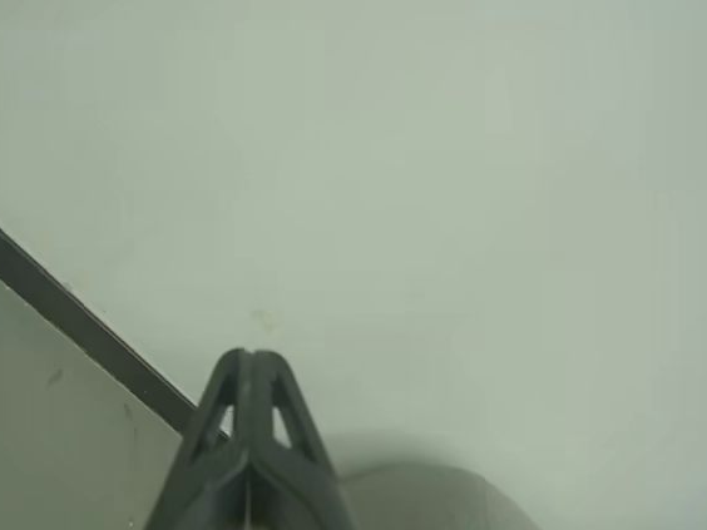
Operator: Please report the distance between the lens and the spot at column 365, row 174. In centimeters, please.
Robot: It's roughly 55.3 cm from the lens.
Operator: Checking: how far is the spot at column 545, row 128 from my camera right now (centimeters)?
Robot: Roughly 53.2 cm.
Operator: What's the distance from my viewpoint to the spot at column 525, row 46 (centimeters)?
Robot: 49.5 cm.
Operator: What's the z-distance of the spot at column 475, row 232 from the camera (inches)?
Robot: Somewhere near 23.1 in.
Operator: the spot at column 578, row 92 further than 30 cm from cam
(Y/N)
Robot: Y.
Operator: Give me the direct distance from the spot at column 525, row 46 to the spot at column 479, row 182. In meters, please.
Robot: The distance is about 0.114 m.
